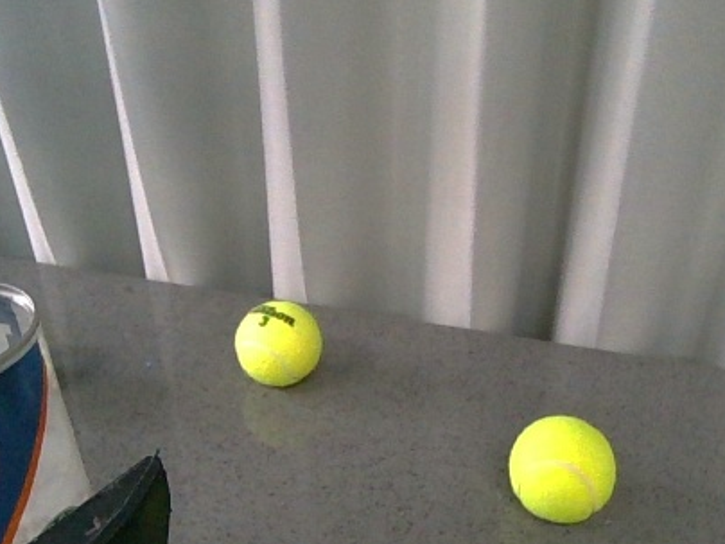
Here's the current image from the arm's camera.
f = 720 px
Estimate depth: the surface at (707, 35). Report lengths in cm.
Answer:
Looks like 51.9 centimetres.
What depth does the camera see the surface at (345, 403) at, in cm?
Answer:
That's 57.2 centimetres.
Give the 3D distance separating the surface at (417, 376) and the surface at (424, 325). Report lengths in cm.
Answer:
About 8.4 centimetres, straight-line.
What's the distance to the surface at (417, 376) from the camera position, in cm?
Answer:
60.5 centimetres or so.
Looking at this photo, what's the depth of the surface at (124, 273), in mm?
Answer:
797 millimetres or so.
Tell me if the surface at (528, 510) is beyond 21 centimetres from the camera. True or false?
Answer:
true
